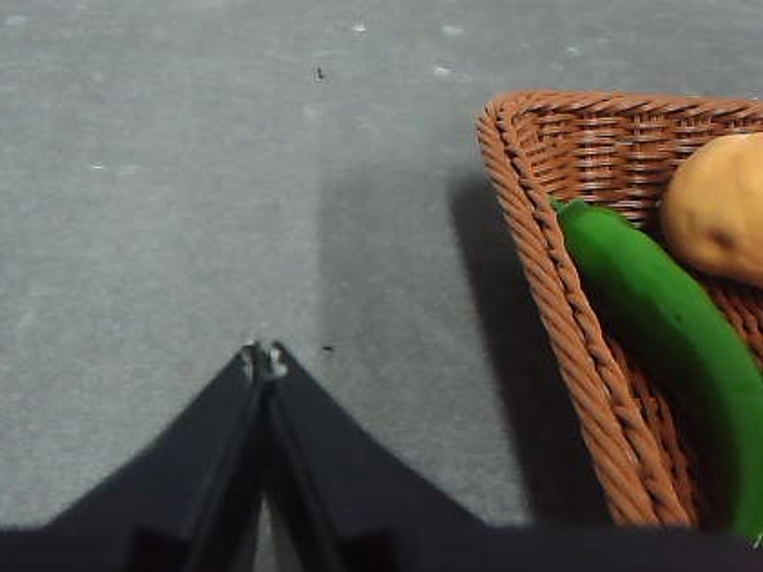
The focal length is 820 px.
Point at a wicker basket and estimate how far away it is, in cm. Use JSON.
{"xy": [602, 147], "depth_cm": 35.4}
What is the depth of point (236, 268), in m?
0.347
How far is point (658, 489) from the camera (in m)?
0.183
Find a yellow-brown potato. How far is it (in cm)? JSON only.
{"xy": [747, 198], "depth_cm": 29.6}
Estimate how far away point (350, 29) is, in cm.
57.6
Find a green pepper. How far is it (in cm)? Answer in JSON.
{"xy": [662, 315], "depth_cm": 26.9}
